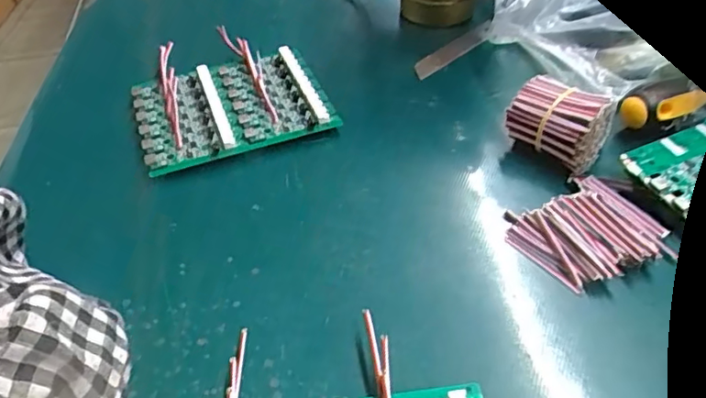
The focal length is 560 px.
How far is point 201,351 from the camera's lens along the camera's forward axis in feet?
0.87

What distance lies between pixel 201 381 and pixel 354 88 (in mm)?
241

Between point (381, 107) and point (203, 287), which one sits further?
point (381, 107)

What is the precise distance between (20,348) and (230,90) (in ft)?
0.83

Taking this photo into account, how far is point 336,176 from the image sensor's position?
34.6cm

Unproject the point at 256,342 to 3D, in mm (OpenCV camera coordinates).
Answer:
(-46, 69, 268)

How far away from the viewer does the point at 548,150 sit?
12.94 inches

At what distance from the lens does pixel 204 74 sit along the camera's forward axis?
407 mm

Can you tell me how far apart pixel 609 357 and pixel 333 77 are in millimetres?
268

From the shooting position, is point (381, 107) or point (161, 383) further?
point (381, 107)

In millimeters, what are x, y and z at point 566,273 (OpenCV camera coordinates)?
(107, 38, 281)

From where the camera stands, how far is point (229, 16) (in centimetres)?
55.5

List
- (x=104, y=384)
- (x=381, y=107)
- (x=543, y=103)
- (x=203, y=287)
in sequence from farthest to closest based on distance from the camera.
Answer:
(x=381, y=107) > (x=543, y=103) > (x=203, y=287) > (x=104, y=384)

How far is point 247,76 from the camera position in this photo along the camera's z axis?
40.7cm

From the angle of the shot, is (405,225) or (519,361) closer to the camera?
(519,361)

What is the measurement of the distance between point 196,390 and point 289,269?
0.08 meters

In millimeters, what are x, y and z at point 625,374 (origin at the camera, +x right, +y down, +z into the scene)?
(118, 76, 242)

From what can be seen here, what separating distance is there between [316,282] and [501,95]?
221mm

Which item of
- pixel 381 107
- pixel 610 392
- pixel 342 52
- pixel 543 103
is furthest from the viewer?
pixel 342 52

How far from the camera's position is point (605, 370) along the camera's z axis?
0.24m

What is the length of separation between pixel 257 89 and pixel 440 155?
0.460 feet

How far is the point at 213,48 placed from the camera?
575 millimetres

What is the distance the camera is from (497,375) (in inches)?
9.68
